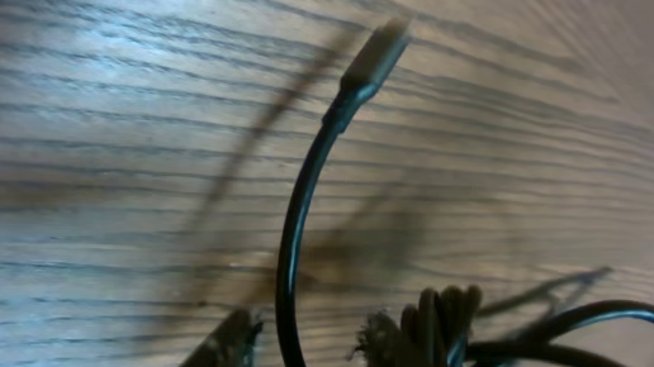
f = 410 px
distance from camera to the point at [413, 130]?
~0.162 m
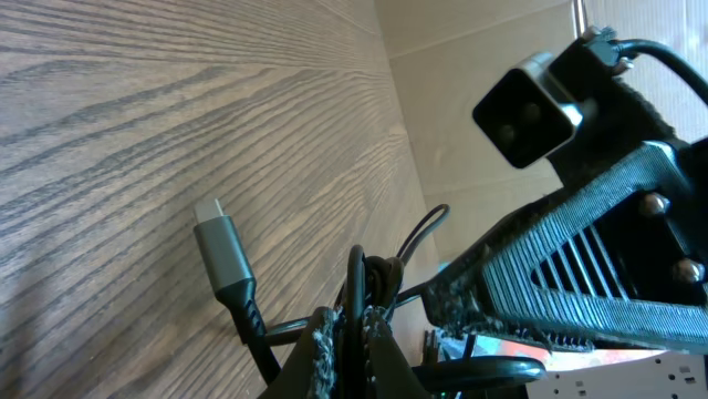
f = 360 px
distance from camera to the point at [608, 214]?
~0.116 m
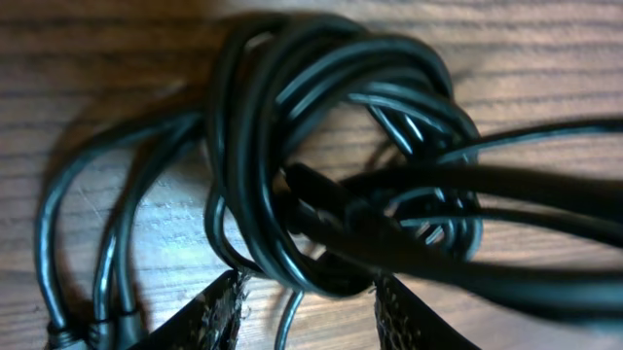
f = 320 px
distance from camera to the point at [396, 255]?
~0.069 m
